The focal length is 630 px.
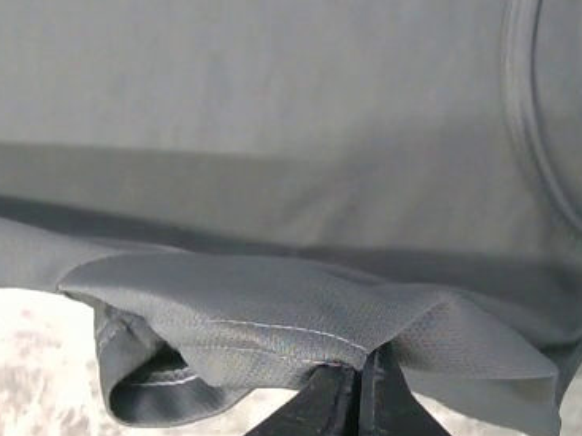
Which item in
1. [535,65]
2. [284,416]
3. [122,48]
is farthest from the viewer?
[122,48]

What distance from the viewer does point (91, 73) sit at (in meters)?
0.282

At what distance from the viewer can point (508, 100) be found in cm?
25.1

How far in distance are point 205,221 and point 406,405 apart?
19.6cm

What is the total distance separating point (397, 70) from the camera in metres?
0.258

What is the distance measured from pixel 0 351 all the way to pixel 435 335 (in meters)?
0.241

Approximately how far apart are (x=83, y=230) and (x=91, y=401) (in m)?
0.083

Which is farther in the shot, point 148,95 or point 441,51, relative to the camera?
point 148,95

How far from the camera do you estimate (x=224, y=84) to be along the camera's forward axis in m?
0.272

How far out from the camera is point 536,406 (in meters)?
0.233

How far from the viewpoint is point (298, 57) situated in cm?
26.4

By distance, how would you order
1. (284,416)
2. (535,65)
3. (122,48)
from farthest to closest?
(122,48), (535,65), (284,416)

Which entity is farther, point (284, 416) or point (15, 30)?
point (15, 30)

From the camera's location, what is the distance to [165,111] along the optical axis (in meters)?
0.279

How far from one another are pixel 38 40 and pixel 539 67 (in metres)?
0.208

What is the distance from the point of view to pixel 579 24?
241mm

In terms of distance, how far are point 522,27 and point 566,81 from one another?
0.092ft

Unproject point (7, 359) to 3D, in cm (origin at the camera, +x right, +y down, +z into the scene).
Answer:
(-13.3, 6.8, 31.2)

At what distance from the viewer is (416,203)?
264mm

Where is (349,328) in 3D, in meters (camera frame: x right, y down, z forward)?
(0.014, 0.026, 0.144)

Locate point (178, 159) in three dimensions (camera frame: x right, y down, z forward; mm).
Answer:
(-47, -25, 281)

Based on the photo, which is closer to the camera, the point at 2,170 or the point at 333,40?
the point at 333,40

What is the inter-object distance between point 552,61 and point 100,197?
20.1cm
